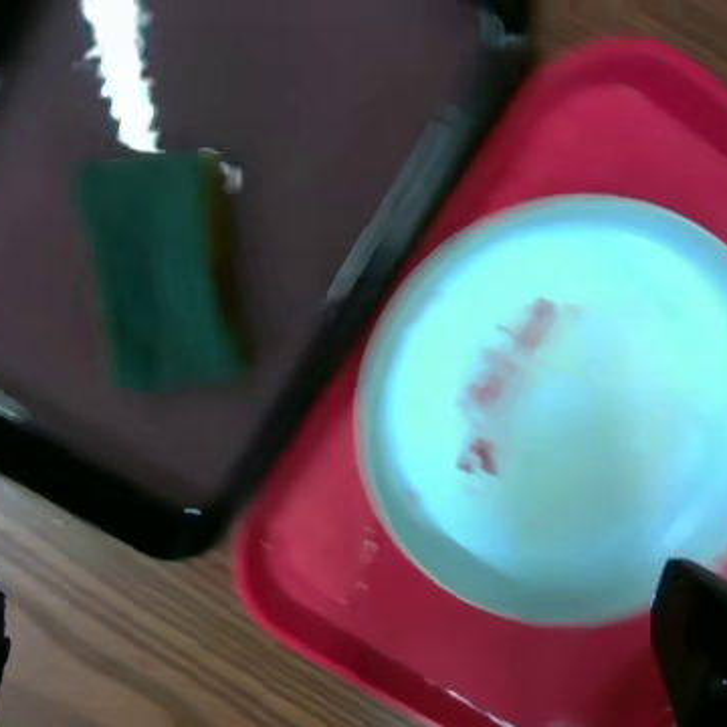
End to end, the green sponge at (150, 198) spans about 9.1 cm.
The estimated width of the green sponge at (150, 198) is 5.3 cm.
